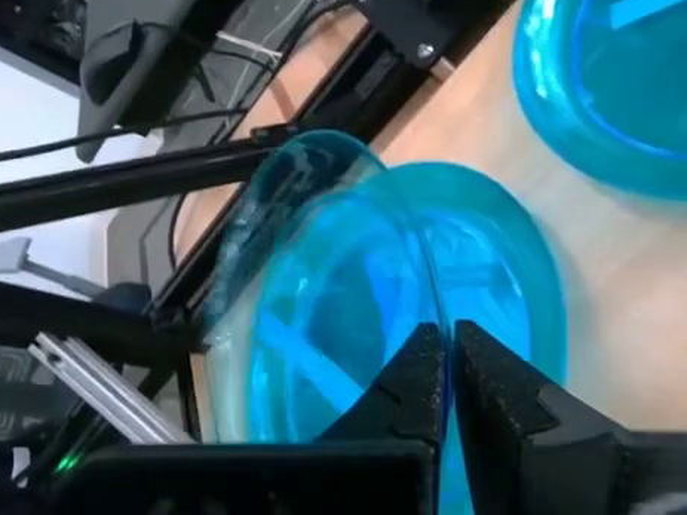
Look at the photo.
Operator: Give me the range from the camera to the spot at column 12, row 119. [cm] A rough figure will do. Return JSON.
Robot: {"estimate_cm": 256}
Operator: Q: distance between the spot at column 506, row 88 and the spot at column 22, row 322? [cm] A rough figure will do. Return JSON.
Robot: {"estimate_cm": 34}
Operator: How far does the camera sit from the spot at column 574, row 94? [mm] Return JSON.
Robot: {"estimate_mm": 161}
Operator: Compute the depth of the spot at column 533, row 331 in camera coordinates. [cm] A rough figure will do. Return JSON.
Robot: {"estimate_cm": 15}
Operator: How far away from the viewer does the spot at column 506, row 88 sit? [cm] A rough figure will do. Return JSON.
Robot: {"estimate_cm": 20}
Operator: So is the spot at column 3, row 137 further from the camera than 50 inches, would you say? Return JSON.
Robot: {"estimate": true}
